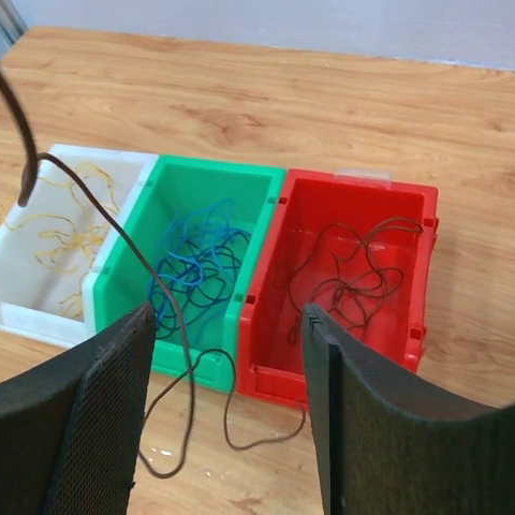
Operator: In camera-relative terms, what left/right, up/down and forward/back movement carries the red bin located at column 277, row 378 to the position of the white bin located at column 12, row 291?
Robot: 23.8 centimeters left, 5.5 centimeters up, 9.0 centimeters forward
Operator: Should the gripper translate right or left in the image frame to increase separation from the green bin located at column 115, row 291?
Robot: Right
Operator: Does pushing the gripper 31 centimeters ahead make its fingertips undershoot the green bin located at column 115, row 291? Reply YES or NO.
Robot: NO
